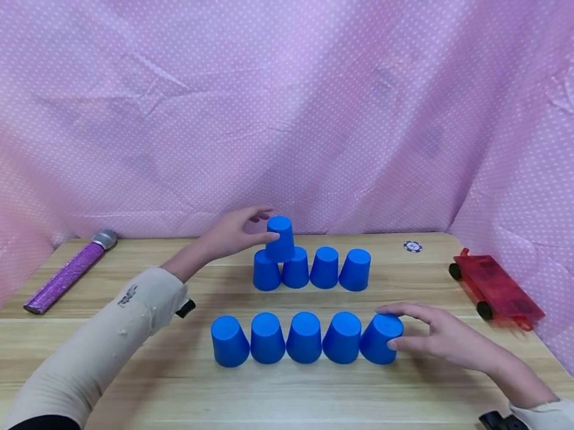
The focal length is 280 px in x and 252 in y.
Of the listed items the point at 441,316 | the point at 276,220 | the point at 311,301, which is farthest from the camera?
the point at 311,301

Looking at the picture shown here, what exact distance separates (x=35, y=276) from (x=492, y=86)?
40.73 inches

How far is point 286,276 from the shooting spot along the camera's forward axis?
0.576 m

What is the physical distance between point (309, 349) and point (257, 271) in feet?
0.598

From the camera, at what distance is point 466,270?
0.573 m

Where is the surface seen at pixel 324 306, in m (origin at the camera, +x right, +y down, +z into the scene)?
(0.073, 0.198, 0.543)

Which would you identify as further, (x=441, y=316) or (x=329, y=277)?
(x=329, y=277)

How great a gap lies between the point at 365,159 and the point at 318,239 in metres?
0.242

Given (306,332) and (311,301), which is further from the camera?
(311,301)

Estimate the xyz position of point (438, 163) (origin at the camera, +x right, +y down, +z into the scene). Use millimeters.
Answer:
(323, -124, 616)

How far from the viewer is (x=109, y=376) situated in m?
0.304

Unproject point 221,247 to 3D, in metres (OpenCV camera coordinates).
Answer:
(-0.099, 0.055, 0.413)

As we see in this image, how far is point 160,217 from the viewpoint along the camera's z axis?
65.8 centimetres

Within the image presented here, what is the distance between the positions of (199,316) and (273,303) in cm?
14.4

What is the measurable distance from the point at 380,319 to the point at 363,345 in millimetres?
70

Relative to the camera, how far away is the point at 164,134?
0.554 meters

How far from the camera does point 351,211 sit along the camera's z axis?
655 millimetres

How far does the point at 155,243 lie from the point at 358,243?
506 mm

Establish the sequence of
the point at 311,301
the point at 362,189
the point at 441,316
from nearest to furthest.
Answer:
1. the point at 441,316
2. the point at 311,301
3. the point at 362,189

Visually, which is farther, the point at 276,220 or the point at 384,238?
the point at 384,238

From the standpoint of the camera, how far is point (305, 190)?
2.069 ft

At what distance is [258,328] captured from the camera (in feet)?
1.357

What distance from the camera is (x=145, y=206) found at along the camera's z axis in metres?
0.645
